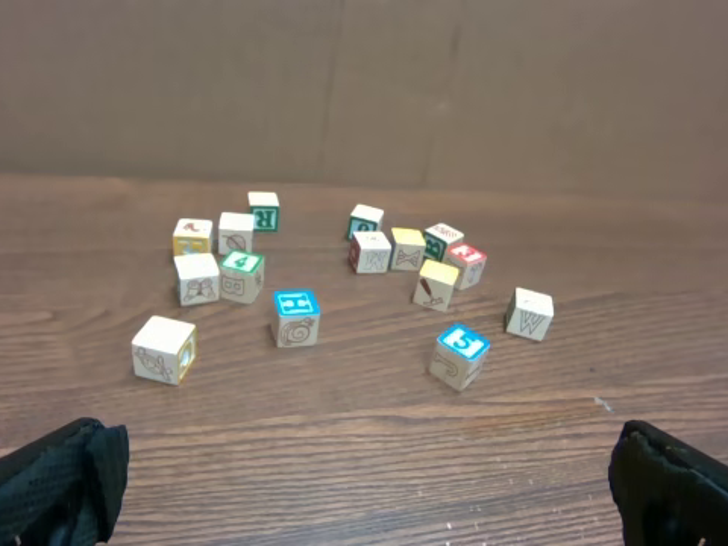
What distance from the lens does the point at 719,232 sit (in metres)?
0.717

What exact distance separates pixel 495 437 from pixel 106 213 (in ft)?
1.377

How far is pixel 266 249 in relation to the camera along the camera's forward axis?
47.9cm

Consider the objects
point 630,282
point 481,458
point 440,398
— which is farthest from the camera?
point 630,282

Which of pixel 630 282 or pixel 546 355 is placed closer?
pixel 546 355

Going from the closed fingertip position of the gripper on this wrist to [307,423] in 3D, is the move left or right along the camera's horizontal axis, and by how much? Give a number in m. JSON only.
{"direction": "left", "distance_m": 0.032}

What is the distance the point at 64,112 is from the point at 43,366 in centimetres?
34.1

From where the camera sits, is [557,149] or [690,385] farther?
[557,149]

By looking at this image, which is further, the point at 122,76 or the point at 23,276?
the point at 122,76

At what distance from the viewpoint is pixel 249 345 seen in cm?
36.2

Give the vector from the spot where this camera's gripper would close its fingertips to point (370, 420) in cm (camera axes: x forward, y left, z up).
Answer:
(22.6, -0.8, -6.2)

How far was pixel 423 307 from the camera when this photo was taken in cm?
44.1

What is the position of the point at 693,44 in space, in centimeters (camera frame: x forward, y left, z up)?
(68.3, -45.1, 31.3)

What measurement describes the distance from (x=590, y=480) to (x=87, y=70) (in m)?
0.592

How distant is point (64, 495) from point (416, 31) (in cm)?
60.2

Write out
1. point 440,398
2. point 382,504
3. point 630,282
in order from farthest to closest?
point 630,282 → point 440,398 → point 382,504

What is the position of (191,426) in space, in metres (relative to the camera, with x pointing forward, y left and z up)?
(0.293, 0.104, -0.093)

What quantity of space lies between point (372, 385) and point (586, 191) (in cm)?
57.8

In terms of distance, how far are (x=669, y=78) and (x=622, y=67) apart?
85 millimetres

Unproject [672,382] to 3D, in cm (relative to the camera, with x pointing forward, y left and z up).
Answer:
(40.7, -25.2, -9.0)

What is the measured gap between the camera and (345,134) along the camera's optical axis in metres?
0.621

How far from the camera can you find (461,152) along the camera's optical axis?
26.64 inches

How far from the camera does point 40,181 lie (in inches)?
20.82

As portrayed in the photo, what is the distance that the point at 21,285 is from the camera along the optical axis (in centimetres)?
37.6

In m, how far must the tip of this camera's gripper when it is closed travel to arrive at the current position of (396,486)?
0.210

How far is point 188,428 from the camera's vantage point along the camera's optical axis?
293 millimetres

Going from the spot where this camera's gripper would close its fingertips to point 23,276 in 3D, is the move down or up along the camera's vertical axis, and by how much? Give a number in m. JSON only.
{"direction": "up", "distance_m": 0.031}
